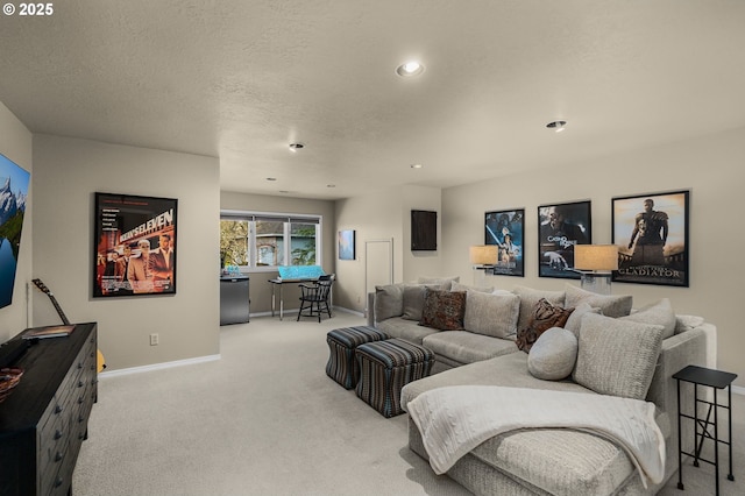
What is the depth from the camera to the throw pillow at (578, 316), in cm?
258.4
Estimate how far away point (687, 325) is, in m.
2.537
